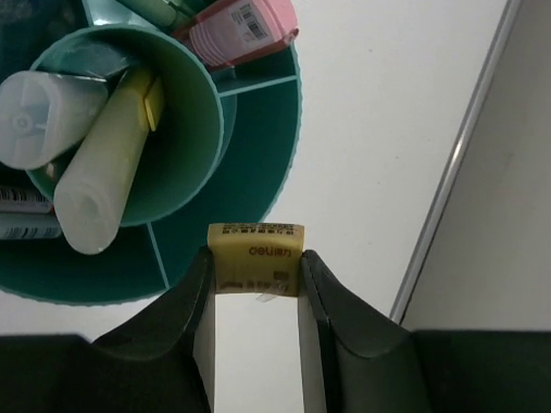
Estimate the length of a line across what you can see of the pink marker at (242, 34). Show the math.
True size ~ 2.4 cm
Edge pixels: (219, 0), (258, 57)
Size in pixels = sqrt((258 - 219)**2 + (57 - 0)**2) = 69 px
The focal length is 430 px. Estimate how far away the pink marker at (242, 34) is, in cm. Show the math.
Depth = focal length * true size / size in pixels = 430 * 2.4 / 69 = 15.0 cm
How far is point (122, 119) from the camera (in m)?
0.154
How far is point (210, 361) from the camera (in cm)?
9.4
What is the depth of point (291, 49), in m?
0.168
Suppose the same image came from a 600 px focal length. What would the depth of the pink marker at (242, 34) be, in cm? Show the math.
Depth = focal length * true size / size in pixels = 600 * 2.4 / 69 = 20.9 cm
